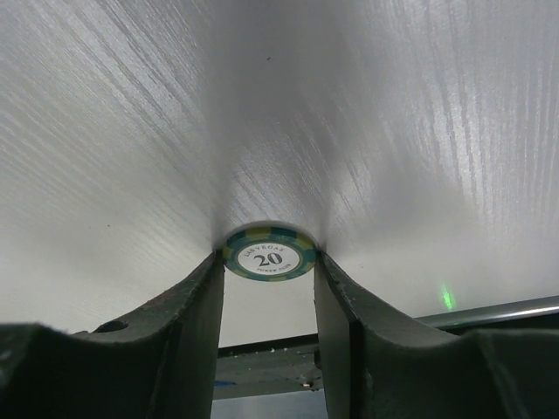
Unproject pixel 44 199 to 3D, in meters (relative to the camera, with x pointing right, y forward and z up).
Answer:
(-0.080, 0.116, 0.004)

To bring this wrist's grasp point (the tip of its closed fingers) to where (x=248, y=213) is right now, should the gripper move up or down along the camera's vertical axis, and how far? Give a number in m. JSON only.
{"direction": "up", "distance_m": 0.020}

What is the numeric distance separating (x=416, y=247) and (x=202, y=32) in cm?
11.3

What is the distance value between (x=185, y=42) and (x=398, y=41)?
0.046m

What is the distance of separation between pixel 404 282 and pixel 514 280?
0.054 meters

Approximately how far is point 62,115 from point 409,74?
0.088 m

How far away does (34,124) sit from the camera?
0.091 meters

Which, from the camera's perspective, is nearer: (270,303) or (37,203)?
(37,203)

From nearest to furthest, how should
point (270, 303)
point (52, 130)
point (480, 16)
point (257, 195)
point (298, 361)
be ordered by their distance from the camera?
point (480, 16) < point (52, 130) < point (257, 195) < point (270, 303) < point (298, 361)

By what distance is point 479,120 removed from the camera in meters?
0.090

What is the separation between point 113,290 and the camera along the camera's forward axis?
173 millimetres

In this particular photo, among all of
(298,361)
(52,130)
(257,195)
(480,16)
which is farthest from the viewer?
(298,361)

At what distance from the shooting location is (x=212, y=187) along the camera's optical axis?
4.38 inches

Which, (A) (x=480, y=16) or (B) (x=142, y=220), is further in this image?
(B) (x=142, y=220)

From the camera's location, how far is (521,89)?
0.083 metres

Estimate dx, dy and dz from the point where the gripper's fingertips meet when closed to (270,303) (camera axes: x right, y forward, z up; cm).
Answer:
(-0.1, 3.6, -2.9)

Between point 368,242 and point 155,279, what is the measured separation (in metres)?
0.100

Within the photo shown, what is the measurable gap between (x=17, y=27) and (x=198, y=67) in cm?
3.8

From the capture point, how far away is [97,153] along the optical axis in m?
0.099

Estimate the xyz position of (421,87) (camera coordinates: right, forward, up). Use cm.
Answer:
(3.4, 8.2, 3.0)

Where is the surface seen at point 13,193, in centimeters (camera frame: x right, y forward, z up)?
(-8.9, 11.3, 0.6)

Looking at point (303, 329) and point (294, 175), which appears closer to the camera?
point (294, 175)

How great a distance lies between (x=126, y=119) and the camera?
9.0 cm

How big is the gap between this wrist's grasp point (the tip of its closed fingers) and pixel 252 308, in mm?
55

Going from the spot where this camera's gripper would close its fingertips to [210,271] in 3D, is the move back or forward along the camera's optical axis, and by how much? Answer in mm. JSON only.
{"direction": "back", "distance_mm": 32}

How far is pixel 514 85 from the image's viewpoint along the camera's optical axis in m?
0.082

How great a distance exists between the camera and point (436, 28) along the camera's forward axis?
2.80 inches
